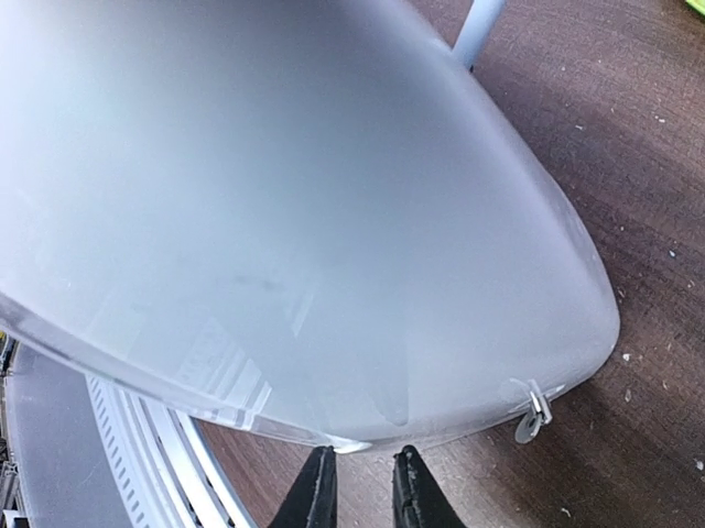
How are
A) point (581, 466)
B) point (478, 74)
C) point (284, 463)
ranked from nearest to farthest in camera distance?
point (581, 466), point (284, 463), point (478, 74)

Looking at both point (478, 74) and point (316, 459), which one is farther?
point (478, 74)

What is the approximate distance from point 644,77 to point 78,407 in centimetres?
55.6

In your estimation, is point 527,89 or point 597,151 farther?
point 527,89

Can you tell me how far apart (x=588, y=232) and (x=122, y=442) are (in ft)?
1.19

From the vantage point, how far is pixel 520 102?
0.19 metres

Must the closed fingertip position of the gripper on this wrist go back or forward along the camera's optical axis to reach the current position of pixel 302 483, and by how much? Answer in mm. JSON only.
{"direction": "back", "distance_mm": 20}

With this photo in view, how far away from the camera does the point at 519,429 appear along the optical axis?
13.5 centimetres

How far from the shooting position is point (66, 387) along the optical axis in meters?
0.33

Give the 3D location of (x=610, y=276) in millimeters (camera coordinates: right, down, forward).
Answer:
(110, 7, 137)

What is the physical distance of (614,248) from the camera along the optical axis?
0.14 metres

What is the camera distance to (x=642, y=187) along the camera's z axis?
140mm

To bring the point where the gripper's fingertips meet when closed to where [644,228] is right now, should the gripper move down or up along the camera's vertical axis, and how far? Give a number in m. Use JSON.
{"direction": "up", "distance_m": 0.070}

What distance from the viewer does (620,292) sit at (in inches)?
5.24

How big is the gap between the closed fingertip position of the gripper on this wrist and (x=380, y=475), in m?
0.08

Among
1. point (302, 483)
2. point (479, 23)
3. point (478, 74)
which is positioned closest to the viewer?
point (302, 483)

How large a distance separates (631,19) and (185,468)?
1.402ft

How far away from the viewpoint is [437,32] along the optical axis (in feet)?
0.78

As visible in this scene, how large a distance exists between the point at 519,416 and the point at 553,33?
0.23 meters

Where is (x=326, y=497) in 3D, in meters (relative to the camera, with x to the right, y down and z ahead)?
(-0.007, 0.054, 0.074)

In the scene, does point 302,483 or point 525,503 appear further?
point 525,503

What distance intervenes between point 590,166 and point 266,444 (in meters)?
0.23

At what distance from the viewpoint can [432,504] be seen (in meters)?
0.06

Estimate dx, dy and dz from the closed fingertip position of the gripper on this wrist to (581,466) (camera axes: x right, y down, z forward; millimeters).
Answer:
(89, 29, 25)

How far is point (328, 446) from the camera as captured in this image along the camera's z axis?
9.1cm

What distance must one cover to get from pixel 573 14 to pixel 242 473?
364 millimetres

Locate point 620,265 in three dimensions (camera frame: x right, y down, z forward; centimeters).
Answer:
(11.5, 0.2, 13.6)
